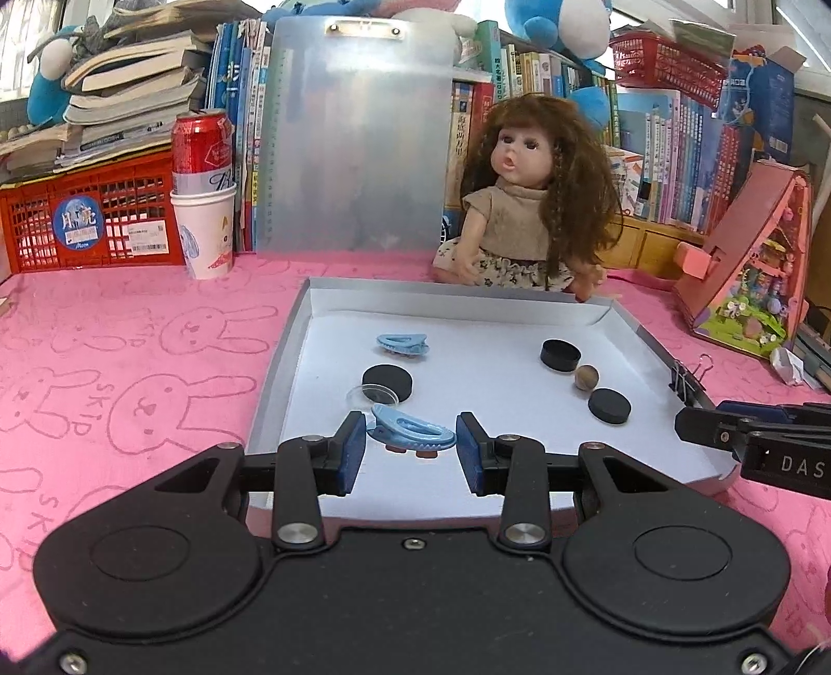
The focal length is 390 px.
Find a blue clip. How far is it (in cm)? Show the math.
Pixel: (411, 345)
Opposite edges: (379, 344), (427, 344)
Size in pixels = 427 − 379 = 48 px
True size ≈ 3.6 cm
Depth = focal length × true size / size in pixels = 390 × 3.6 / 48 = 29.2 cm
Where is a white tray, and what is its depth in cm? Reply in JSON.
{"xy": [483, 366], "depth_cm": 29.3}
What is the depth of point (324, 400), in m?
0.241
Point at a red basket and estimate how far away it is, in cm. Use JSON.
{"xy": [110, 214], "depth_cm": 37.0}
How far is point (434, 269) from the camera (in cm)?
41.5
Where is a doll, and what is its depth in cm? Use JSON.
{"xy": [540, 202], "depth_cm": 38.3}
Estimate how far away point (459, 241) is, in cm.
40.0
